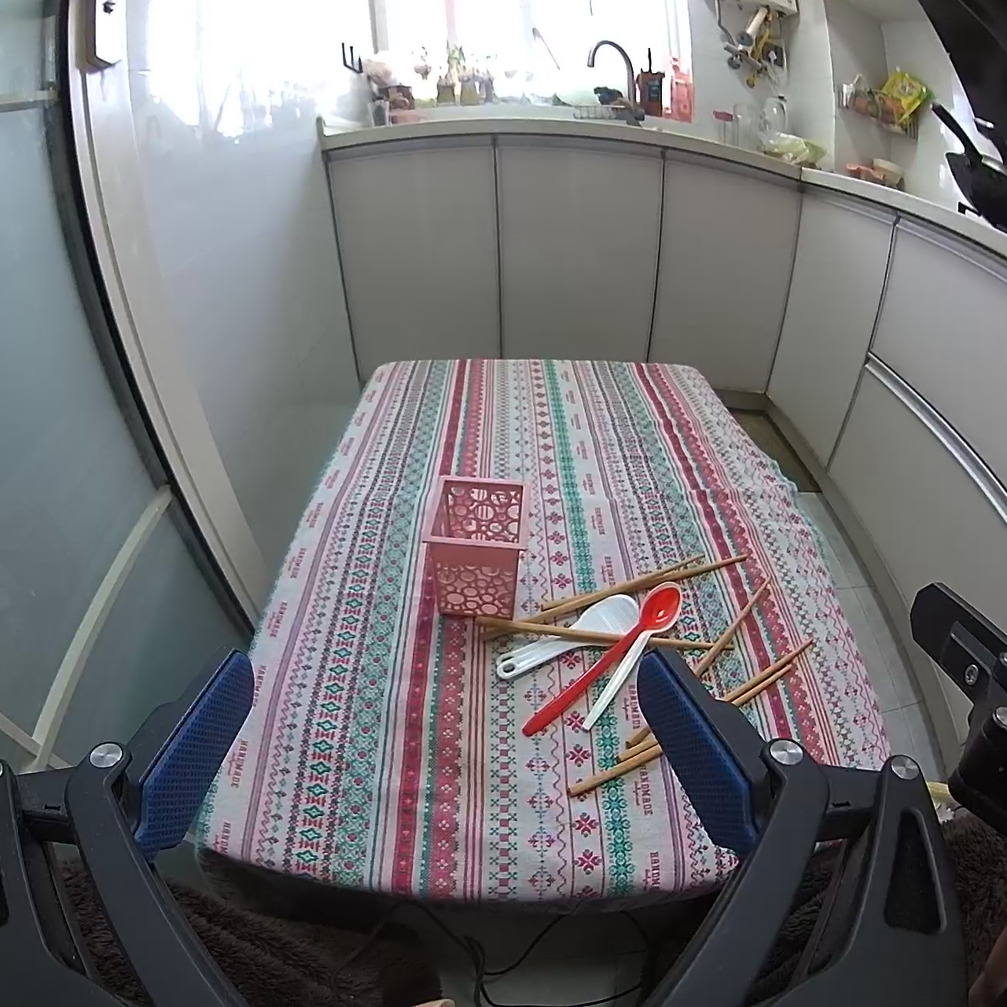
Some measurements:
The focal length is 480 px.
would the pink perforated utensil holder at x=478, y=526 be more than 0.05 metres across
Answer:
yes
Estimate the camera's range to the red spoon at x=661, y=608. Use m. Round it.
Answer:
0.40 metres
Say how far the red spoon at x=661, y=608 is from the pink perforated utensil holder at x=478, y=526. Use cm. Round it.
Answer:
18 centimetres
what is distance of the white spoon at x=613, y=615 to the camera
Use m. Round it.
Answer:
0.41 metres
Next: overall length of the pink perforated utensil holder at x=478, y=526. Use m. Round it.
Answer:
0.12 metres
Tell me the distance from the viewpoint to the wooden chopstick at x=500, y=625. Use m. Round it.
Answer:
0.40 metres
